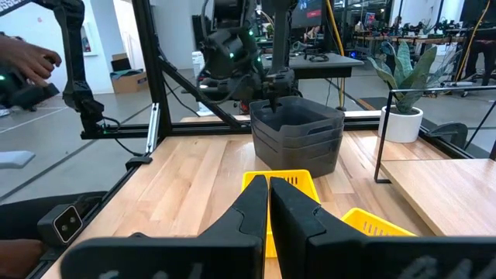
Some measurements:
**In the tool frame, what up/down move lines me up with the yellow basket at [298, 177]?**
In the tool frame, the vertical correction needed to align with the yellow basket at [298, 177] is 153 millimetres down.

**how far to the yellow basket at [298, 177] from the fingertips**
The fingertips are 330 millimetres from the yellow basket at [298, 177].

